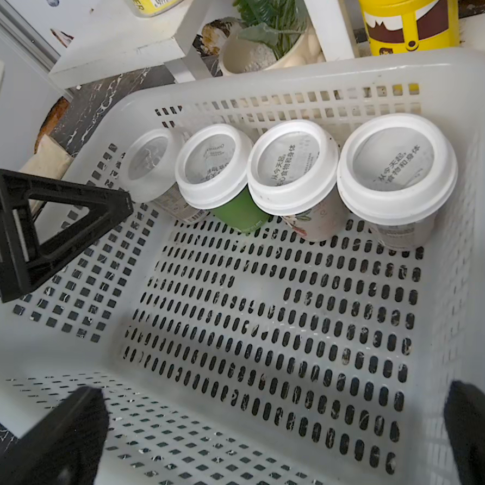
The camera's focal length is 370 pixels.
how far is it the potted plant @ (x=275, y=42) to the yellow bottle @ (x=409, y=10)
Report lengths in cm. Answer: roughly 11.6 centimeters
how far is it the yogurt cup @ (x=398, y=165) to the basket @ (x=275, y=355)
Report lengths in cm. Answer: roughly 15.8 centimeters
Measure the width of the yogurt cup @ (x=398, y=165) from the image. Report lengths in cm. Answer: Close to 6.8 centimeters.
